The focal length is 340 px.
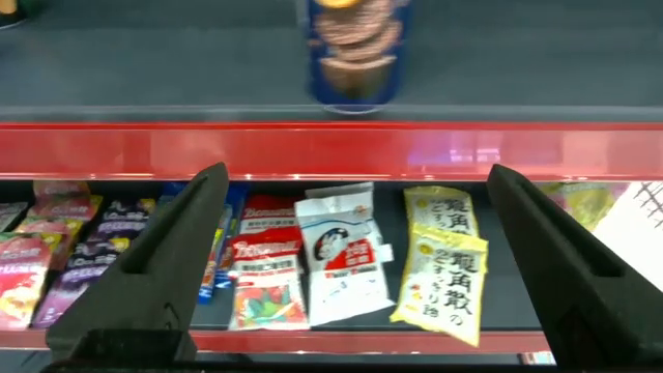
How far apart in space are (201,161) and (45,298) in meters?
0.58

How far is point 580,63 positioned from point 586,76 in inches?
0.82

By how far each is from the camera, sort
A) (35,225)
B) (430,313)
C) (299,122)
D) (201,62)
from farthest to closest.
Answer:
(35,225)
(430,313)
(201,62)
(299,122)

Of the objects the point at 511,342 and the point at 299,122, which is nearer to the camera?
the point at 299,122

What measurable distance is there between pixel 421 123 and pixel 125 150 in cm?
19.8

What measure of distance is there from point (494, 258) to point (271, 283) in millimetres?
401

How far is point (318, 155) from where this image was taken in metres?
0.23

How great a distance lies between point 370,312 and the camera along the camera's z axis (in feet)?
1.82

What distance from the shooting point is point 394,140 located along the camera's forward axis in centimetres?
22.8

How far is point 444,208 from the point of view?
0.67 meters

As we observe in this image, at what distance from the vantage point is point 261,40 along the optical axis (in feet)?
1.02

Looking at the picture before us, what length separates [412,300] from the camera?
1.805 feet

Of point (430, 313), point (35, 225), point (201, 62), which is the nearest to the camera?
point (201, 62)

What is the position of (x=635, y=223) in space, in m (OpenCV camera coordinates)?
(0.545, 0.062, 0.615)

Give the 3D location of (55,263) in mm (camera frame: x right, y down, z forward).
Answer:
(-486, 134, 616)

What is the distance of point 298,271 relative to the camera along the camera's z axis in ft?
1.91

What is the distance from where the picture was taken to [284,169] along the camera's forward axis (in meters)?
0.24

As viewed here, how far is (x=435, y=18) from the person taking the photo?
0.34 meters

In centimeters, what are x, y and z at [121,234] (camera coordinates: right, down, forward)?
(-39.1, 8.7, 65.1)

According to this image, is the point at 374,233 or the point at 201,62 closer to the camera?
the point at 201,62

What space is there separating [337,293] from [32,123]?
0.45m

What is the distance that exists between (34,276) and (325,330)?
505mm

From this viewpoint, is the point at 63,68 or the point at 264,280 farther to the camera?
the point at 264,280
